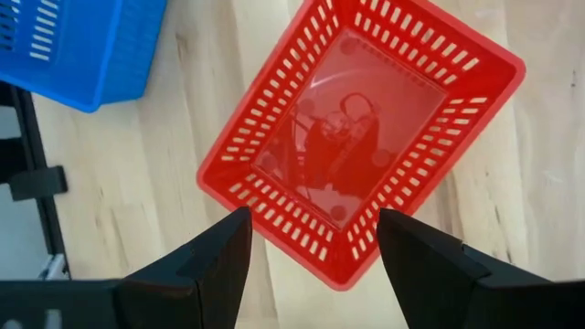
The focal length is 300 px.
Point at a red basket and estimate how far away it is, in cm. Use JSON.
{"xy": [385, 83], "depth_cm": 20.9}
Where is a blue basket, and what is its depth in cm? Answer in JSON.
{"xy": [78, 44], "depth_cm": 24.8}
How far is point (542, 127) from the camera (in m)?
0.20
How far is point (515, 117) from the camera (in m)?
0.20
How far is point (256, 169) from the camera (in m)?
0.23
